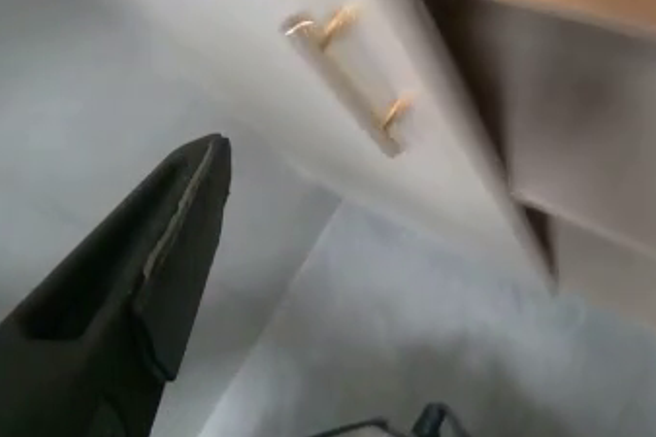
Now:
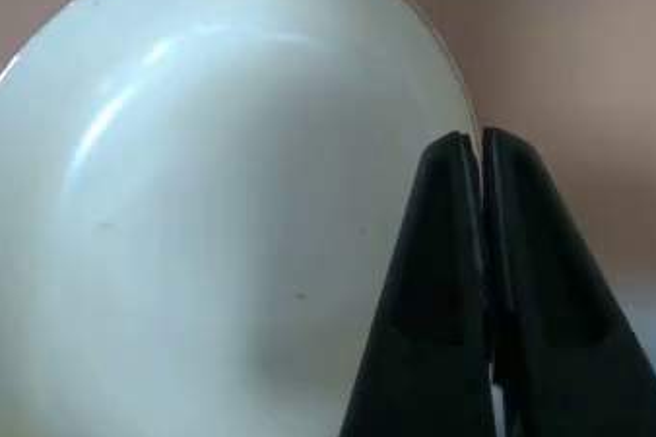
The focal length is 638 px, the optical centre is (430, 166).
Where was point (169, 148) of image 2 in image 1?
out of view
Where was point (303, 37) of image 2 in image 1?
out of view
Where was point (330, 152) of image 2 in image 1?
out of view
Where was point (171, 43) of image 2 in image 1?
out of view
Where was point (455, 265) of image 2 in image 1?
on the gripper
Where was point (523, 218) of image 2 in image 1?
on the gripper
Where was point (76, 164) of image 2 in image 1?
out of view
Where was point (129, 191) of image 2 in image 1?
out of view
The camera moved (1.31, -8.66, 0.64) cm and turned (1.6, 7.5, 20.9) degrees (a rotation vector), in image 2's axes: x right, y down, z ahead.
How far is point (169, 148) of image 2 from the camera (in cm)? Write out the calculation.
In image 1: out of view, so can't triangulate
Depth ≈ 15.8 cm
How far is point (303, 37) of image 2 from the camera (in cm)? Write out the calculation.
In image 1: out of view, so can't triangulate
Depth ≈ 14.9 cm
